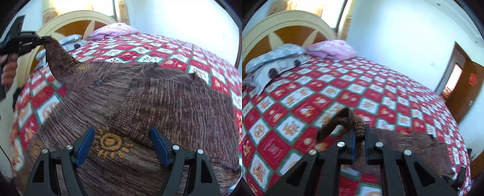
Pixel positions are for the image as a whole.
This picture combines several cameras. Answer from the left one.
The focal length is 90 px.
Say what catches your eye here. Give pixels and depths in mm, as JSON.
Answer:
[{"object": "brown sweater", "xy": [151, 98], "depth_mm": 146}]

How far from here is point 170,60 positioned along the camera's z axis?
0.882 feet

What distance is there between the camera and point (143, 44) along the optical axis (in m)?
0.475

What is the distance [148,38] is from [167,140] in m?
0.794

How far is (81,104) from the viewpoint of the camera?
167 mm

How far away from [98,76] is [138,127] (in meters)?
0.166

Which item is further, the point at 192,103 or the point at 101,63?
the point at 101,63

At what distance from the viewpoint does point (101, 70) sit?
0.254m

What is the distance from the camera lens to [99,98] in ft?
0.560

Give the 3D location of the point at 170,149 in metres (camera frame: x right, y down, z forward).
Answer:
(0.041, 0.039, 0.064)

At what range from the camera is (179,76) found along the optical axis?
179 millimetres

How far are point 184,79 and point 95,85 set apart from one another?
202 mm

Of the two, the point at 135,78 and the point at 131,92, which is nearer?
the point at 131,92

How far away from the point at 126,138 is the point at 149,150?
3.3 centimetres

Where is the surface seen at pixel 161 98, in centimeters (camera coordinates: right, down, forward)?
(6.4, -0.9, 14.2)

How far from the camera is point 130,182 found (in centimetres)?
7.3

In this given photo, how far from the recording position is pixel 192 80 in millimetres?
164

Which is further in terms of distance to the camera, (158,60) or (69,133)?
(158,60)
